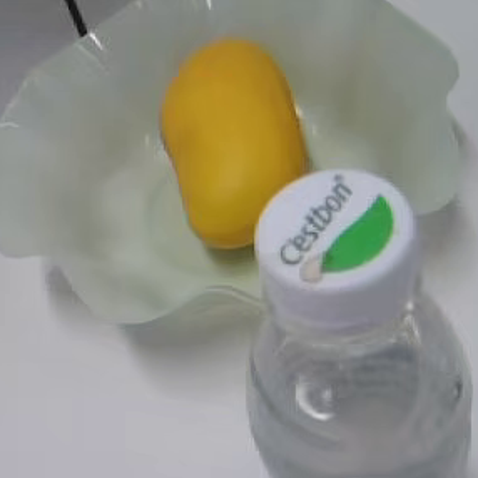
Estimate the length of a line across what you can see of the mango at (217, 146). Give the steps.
True size ≈ 6.0 cm
Edge pixels: (172, 161), (298, 122)
Size in the image = √((298 - 172)² + (161 - 122)²) = 132 px
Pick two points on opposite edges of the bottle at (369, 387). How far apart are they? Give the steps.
True size ≈ 5.5 cm
Edge pixels: (248, 387), (470, 387)
Size in the image = 470 - 248 = 222 px
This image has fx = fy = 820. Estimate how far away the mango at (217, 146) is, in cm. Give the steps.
Depth = focal length × true size / size in the image = 820 × 6.0 / 132 = 37.3 cm
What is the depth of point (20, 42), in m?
0.425
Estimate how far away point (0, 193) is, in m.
0.365
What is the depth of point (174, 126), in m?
0.378
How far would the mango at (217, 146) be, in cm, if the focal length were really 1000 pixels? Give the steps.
Depth = focal length × true size / size in the image = 1000 × 6.0 / 132 = 45.5 cm
